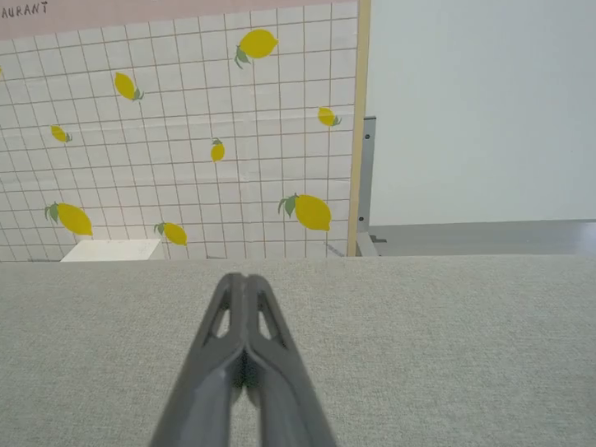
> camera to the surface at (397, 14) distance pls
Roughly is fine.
about 37 inches
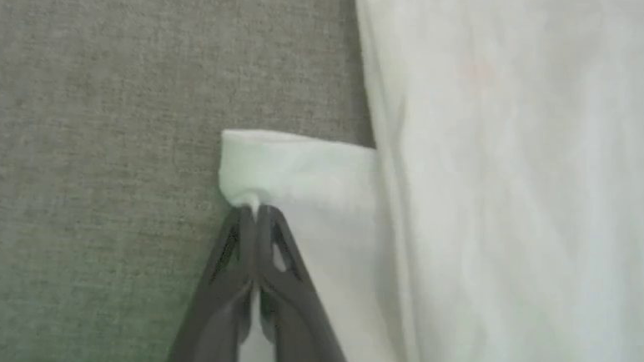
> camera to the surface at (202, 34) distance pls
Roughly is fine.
about 5 inches
